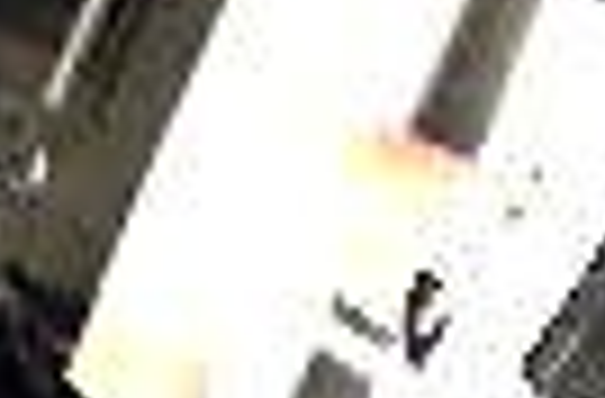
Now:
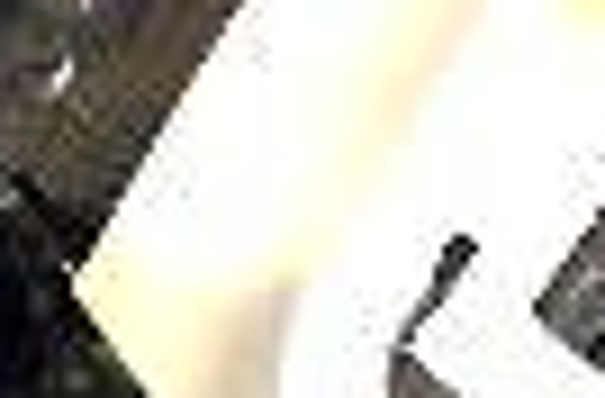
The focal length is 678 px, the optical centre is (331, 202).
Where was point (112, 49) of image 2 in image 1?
[81, 141]
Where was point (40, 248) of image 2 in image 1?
[36, 335]
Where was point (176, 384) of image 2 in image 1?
out of view
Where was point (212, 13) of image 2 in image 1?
[162, 99]
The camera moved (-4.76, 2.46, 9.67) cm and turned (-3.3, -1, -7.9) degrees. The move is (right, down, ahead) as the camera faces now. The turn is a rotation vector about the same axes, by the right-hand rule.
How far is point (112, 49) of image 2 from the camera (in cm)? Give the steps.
In image 1: (81, 141)
Lens distortion: too large to triangulate
Depth ≈ 158.7 cm
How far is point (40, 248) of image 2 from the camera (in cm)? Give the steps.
In image 1: (36, 335)
Lens distortion: too large to triangulate
Depth ≈ 118.2 cm
